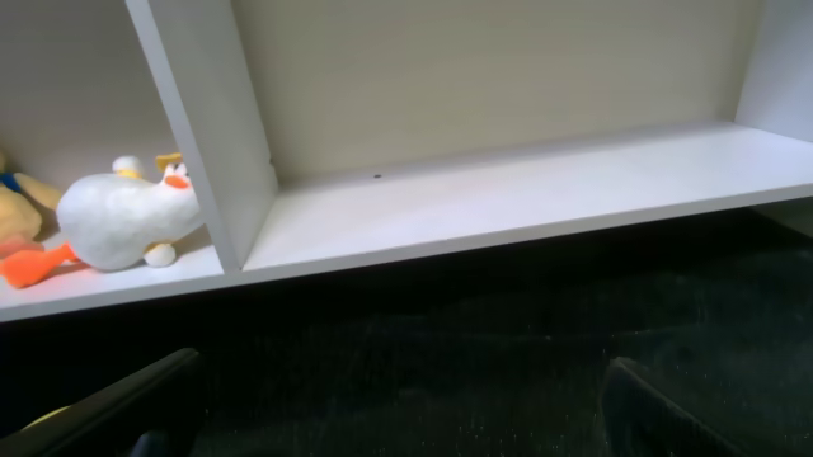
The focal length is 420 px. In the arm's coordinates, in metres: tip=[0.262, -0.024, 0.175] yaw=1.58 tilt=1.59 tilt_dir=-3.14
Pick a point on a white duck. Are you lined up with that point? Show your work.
White duck: pixel (121, 220)
Where the gripper would land, going straight down: below the image
Gap right in the image ≈ -0.223 m
Gap up in the image ≈ 0.204 m
Image right, in the arm's axes = (cos(yaw), sin(yaw)) = (cos(1.58), sin(1.58)) = (-0.009, 1.000)
Image up, in the arm's axes = (-sin(yaw), cos(yaw)) = (-1.000, -0.009)
Move = gap right × image right + gap up × image up = -0.223 × (-0.009, 1.000) + 0.204 × (-1.000, -0.009) = (-0.202, -0.225) m
Target = tip + move = (0.262, -0.024) + (-0.202, -0.225) = (0.060, -0.249) m
Distance to move = √((-0.202)² + (-0.225)²) = 0.302 m
Lined up (within 0.02 m)? 0.302 ≥ 0.02, so no
